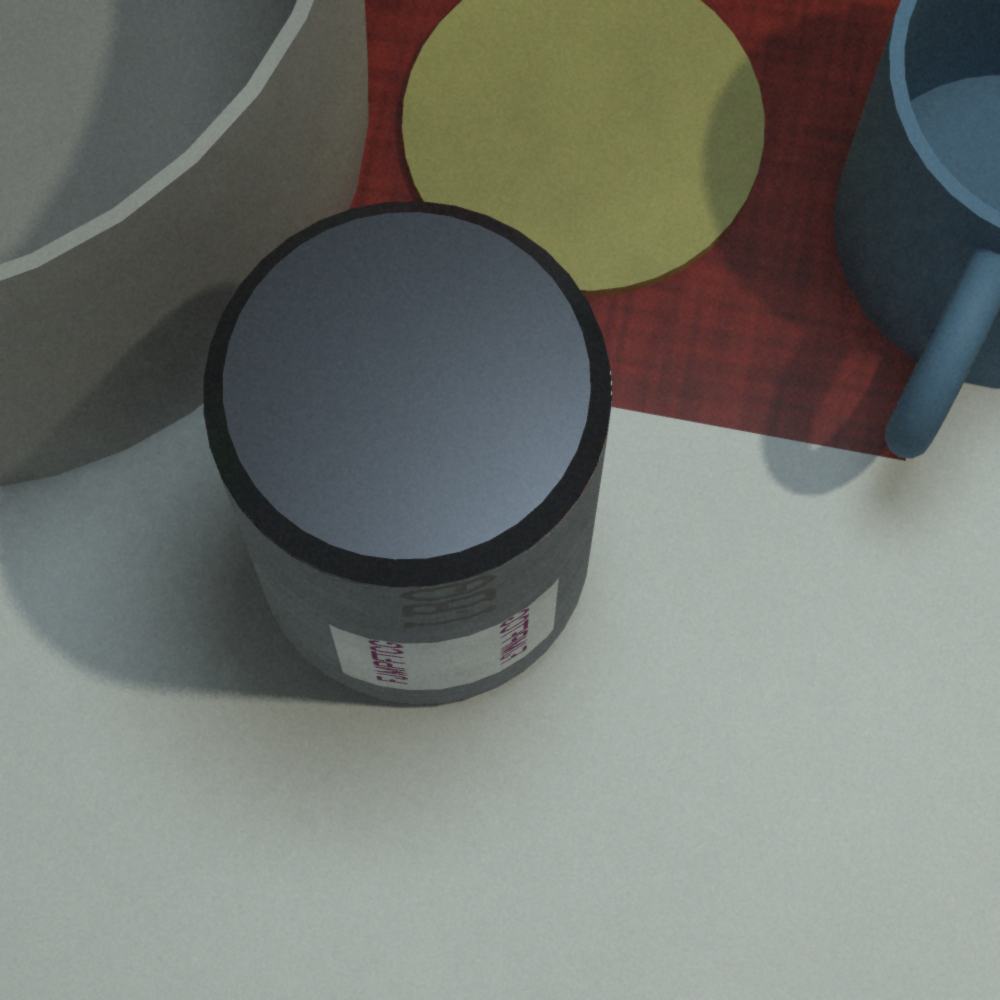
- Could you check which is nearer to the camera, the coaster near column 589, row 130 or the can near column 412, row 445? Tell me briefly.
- The can is in front.
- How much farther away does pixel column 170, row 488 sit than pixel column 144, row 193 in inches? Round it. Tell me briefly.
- by 4in
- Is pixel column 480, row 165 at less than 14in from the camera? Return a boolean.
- False
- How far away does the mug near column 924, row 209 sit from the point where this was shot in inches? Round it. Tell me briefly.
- I'd estimate 19in.
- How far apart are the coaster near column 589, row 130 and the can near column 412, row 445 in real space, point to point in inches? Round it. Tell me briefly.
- roughly 6in
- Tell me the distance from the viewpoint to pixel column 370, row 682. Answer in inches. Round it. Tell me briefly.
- Estimated at 20in.
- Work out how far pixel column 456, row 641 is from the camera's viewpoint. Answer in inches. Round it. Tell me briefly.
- Depth: 18in.
